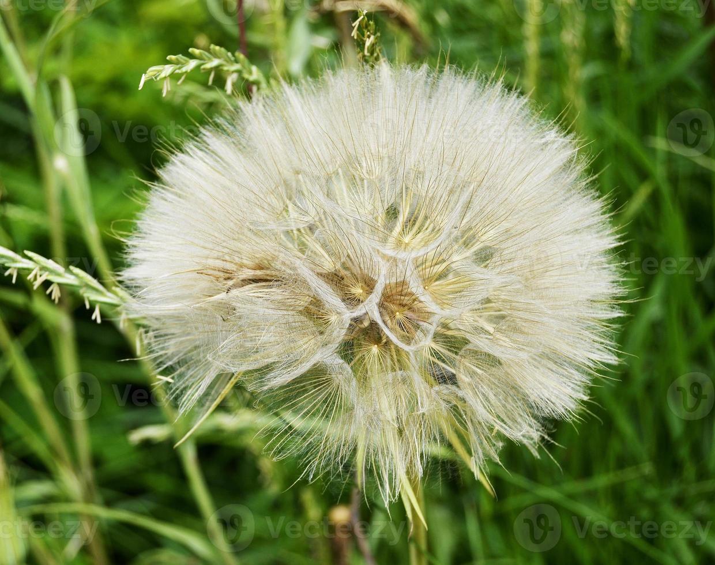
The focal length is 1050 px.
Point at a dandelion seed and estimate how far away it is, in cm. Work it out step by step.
Pixel: (381, 268)
Endpoints: (131, 243), (617, 293)
Size in the image = √((617 - 131)² + (293 - 243)²) = 489 px
Actual size ≈ 8.3 cm
Depth = focal length · actual size / size in the image = 1050 · 8.3 / 489 = 17.8 cm
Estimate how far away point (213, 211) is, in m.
0.182
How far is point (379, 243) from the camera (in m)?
0.176
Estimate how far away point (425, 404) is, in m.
0.175
